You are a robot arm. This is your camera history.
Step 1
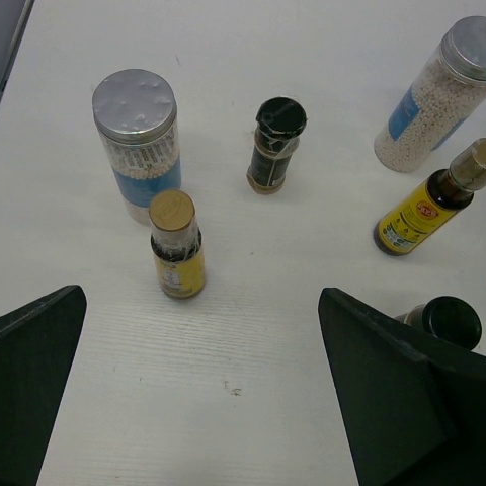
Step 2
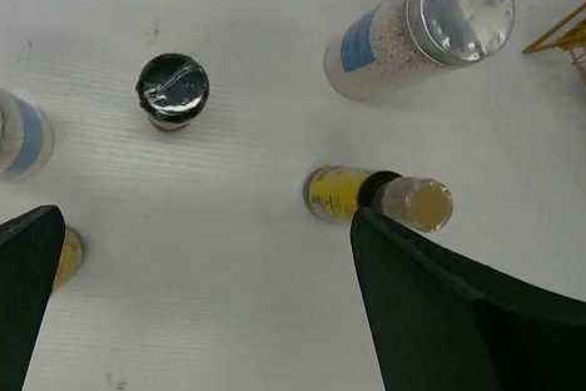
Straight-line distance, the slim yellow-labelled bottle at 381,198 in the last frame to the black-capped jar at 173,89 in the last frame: 5.2 inches.
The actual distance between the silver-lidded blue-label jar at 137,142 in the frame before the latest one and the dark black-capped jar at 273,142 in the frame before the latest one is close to 4.6 inches.
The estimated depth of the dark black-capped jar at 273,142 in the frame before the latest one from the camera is 12.9 inches.
